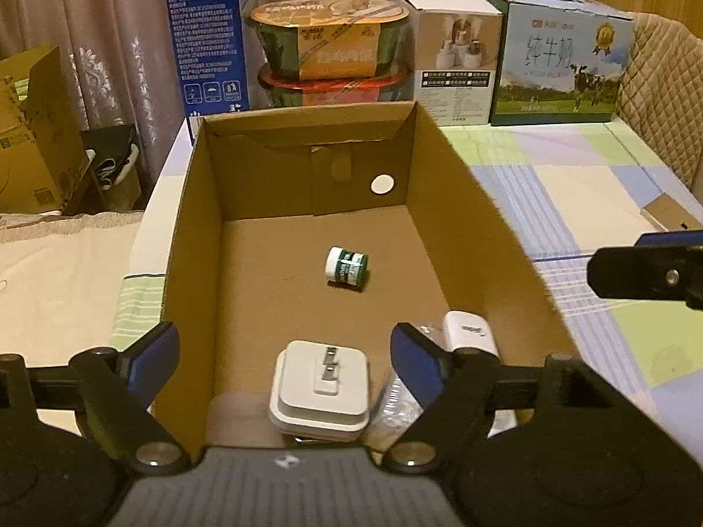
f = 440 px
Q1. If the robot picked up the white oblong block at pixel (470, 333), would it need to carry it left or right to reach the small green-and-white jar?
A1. left

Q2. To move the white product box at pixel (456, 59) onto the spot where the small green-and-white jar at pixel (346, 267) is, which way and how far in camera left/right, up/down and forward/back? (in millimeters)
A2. 182 to the left, 266 down, 164 back

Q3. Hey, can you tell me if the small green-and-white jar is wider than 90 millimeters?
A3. no

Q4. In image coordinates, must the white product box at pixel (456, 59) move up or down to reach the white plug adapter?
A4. down

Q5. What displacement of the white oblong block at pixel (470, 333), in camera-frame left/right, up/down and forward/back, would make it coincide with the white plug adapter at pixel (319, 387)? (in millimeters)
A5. 106 to the left, 26 down, 19 back

